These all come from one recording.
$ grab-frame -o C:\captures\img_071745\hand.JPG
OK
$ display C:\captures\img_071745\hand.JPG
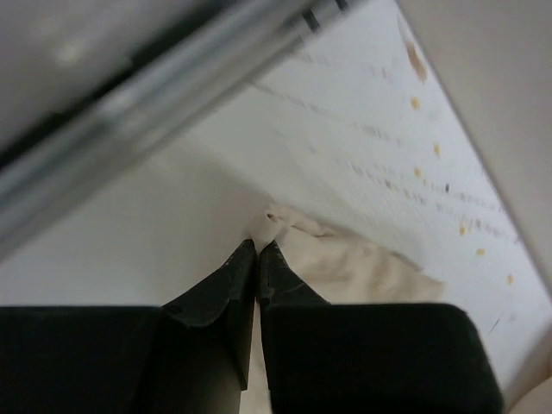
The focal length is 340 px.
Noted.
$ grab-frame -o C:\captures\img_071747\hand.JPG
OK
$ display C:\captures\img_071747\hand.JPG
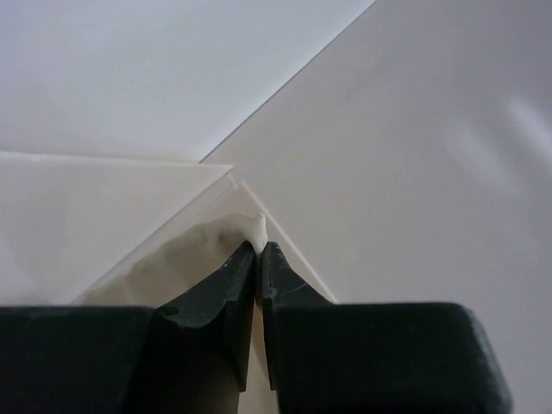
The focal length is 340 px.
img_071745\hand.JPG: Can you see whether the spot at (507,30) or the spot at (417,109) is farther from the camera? the spot at (417,109)
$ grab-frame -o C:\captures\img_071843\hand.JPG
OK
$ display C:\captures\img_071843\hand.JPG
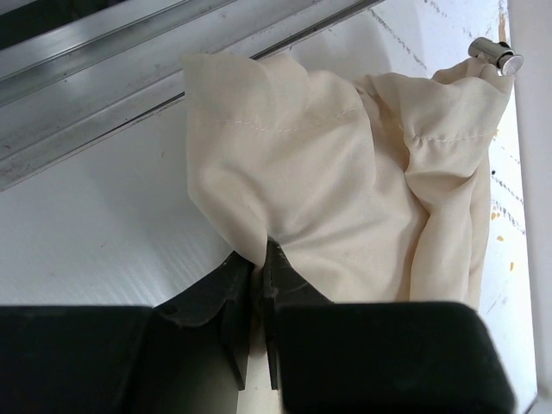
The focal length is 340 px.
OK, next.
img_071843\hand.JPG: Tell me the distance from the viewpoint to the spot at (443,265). roughly 174 mm
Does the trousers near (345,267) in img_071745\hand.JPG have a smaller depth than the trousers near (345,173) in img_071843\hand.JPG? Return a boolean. false
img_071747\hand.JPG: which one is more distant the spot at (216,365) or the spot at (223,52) the spot at (223,52)
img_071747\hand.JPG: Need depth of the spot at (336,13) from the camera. roughly 515 mm
